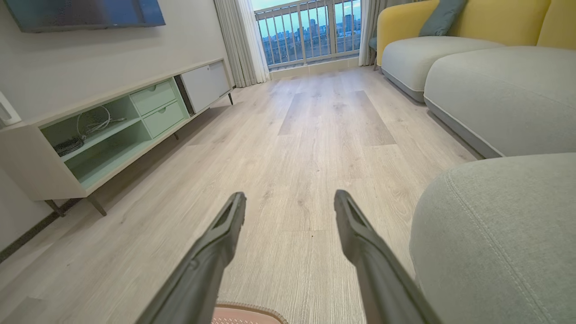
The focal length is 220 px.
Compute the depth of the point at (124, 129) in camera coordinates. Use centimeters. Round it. About 140 cm.
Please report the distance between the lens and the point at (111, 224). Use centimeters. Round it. About 105 cm.
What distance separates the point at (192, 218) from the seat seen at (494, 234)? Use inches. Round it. About 39 in.
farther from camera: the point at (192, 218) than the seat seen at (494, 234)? Yes.
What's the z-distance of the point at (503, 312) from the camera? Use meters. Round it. About 0.23 m.
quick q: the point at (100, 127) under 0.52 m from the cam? No.
